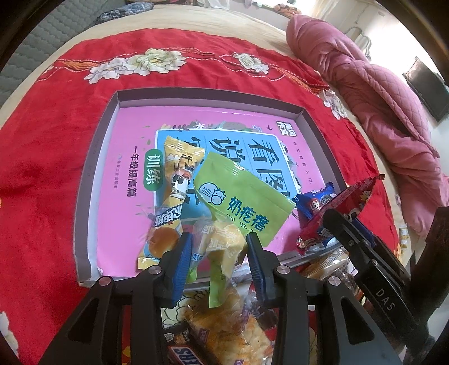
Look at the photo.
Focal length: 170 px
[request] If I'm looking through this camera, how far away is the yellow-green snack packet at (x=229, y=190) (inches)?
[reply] About 5in
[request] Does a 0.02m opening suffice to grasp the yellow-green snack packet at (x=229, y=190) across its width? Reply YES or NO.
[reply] NO
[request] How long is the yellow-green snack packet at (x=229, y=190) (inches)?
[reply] About 3in
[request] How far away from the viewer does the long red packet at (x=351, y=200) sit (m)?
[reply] About 0.12m
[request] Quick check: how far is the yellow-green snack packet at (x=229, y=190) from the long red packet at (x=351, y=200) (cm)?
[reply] About 11cm
